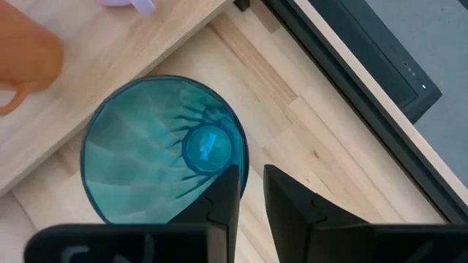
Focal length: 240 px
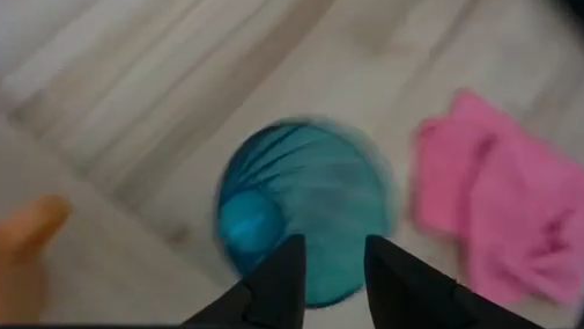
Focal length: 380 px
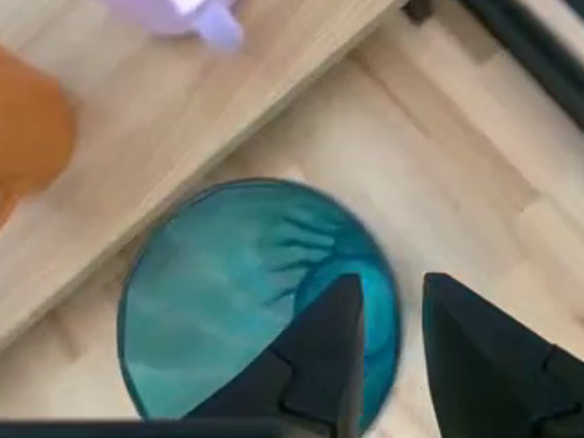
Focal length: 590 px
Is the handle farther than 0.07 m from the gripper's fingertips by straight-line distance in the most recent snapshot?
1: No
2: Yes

2

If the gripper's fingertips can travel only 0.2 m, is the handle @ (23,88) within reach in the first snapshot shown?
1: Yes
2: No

2

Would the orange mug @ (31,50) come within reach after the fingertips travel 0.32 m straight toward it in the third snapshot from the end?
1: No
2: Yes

2

